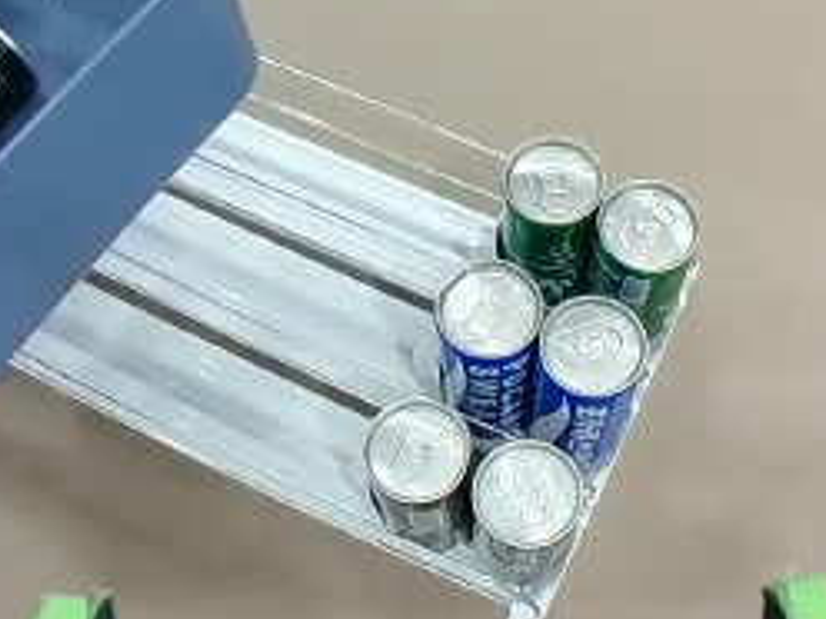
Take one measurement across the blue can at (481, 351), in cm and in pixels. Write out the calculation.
Real size: about 4.4 cm
Endpoints: (441, 351), (534, 351)
Apparent size = 534 - 441 = 93 px
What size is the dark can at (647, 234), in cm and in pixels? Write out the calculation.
Real size: about 6.4 cm
Endpoints: (621, 300), (668, 183)
Apparent size = sqrt((668 - 621)^2 + (300 - 183)^2) = 126 px
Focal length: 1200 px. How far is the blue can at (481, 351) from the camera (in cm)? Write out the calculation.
Depth = focal length * real size / apparent size = 1200 * 4.4 / 93 = 56.8 cm
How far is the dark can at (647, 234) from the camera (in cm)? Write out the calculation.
Depth = focal length * real size / apparent size = 1200 * 6.4 / 126 = 61.0 cm
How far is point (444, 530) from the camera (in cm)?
59.8
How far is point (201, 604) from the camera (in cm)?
64.6
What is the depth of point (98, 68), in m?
0.45
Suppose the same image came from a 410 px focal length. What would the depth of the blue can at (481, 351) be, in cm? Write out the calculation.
Depth = focal length * real size / apparent size = 410 * 4.4 / 93 = 19.4 cm
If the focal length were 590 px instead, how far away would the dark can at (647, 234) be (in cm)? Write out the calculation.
Depth = focal length * real size / apparent size = 590 * 6.4 / 126 = 30.0 cm
